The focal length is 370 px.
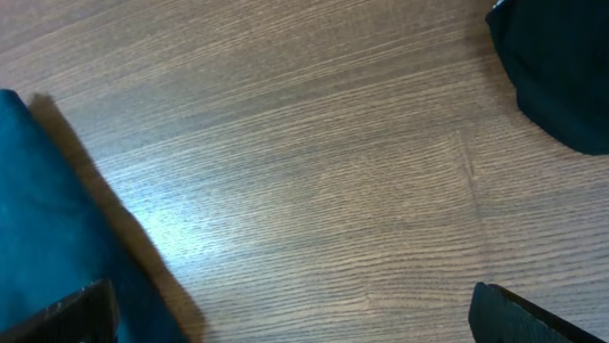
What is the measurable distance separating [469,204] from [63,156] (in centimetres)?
31.5

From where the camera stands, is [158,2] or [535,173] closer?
[535,173]

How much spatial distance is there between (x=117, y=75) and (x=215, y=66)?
0.091m

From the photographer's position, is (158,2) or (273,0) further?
(158,2)

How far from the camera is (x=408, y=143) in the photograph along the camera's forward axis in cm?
23.9

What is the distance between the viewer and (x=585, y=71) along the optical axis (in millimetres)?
200

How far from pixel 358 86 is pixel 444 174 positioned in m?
0.082

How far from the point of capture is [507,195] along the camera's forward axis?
8.70 inches

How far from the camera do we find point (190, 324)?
0.261 meters

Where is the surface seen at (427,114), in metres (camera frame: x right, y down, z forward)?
(0.080, -0.037, 0.239)

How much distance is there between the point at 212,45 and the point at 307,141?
112mm

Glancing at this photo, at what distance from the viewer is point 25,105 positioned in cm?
32.9

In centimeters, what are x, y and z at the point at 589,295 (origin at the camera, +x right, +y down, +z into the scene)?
(15.7, 6.8, 20.4)

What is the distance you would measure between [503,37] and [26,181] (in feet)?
1.163

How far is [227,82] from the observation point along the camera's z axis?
0.279 m

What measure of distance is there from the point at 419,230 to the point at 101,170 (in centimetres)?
24.8

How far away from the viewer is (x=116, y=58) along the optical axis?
30.8cm

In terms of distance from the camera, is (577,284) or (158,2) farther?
(158,2)

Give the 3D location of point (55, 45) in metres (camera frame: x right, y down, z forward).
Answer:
(-0.227, -0.115, 0.329)

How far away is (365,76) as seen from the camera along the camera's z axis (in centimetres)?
25.2

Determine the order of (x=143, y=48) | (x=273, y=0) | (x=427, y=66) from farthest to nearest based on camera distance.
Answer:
(x=143, y=48), (x=273, y=0), (x=427, y=66)

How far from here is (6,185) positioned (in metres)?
0.293

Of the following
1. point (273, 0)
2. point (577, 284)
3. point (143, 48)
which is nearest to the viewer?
point (577, 284)
